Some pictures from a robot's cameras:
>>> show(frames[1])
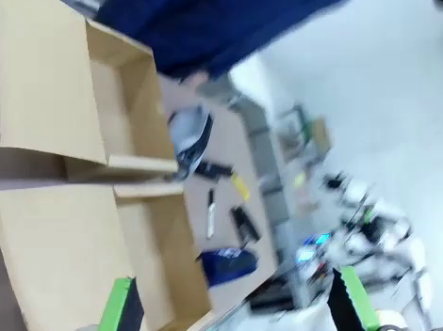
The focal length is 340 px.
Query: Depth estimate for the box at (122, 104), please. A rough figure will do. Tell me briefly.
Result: Somewhere near 622 millimetres.
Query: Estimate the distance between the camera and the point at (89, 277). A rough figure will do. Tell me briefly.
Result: Approximately 329 millimetres.
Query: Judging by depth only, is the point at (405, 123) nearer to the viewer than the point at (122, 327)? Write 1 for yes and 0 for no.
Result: 0
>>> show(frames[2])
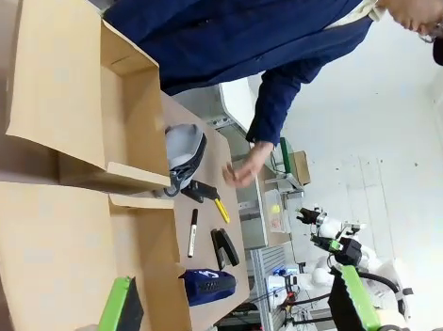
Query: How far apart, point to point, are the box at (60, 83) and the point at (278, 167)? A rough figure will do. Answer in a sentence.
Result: I'd say 2071 millimetres.
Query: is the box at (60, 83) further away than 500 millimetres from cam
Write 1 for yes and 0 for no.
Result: 0
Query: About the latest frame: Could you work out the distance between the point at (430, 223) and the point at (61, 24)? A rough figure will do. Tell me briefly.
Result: Straight line: 3387 millimetres.
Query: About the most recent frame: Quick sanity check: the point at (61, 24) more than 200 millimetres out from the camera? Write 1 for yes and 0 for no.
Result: 1
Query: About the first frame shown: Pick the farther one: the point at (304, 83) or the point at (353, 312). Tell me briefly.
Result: Probably the point at (304, 83).
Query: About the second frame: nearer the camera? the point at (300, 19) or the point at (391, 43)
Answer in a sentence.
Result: Pretty sure it's the point at (300, 19).
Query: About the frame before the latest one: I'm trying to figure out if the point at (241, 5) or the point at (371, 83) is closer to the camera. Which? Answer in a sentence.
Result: Pretty sure it's the point at (241, 5).
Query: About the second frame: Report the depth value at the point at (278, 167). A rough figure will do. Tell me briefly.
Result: Somewhere near 2325 millimetres.
